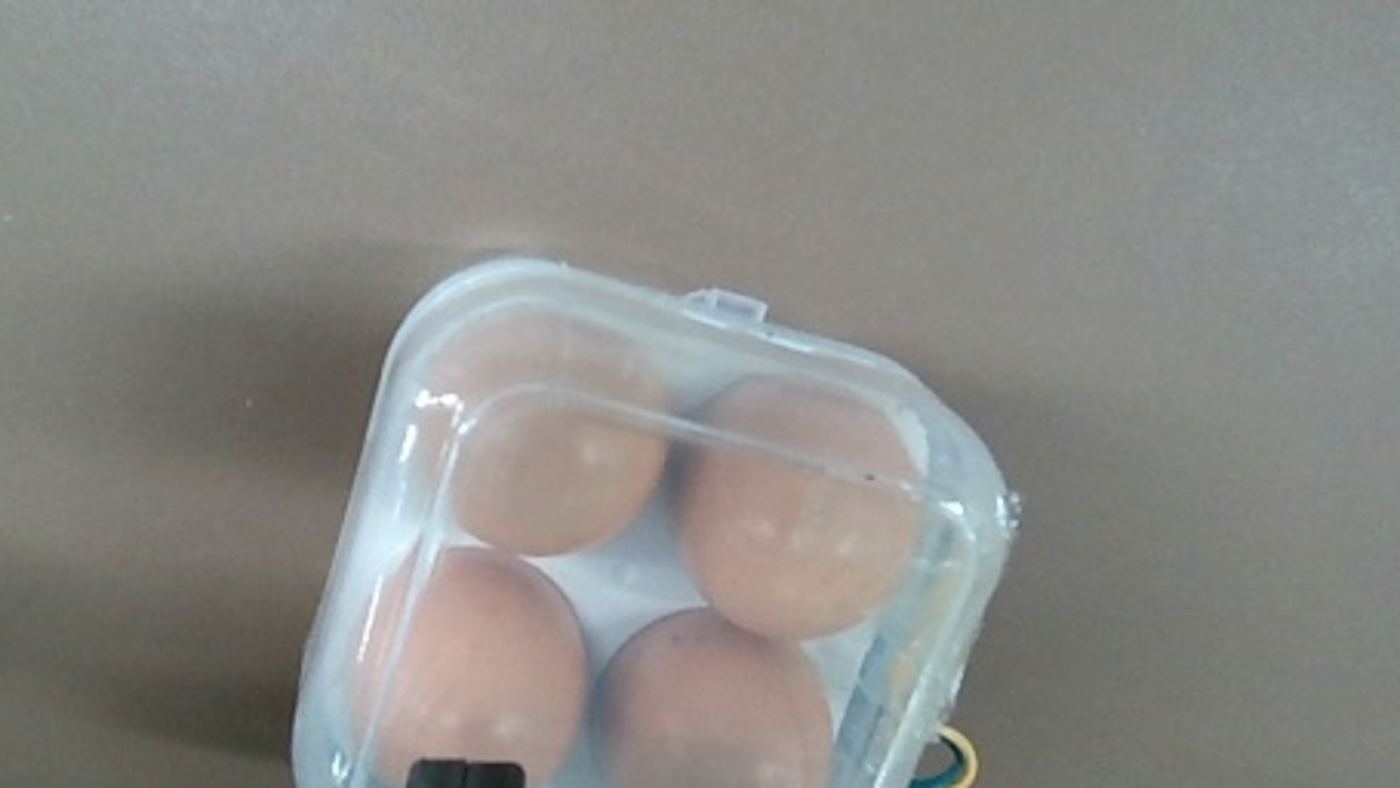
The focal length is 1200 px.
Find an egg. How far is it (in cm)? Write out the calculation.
Position in the image: (475, 663)
Opposite edges: (358, 667), (586, 667)
Span in the image = 586 − 358 = 228 px
True span ≈ 3.9 cm
Distance from the camera = focal length × true span ÷ span in the image = 1200 × 3.9 ÷ 228 = 20.5 cm
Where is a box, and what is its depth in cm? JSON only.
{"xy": [653, 589], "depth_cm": 20.9}
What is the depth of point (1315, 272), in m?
0.245
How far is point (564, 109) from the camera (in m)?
0.222
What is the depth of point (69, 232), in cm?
21.8
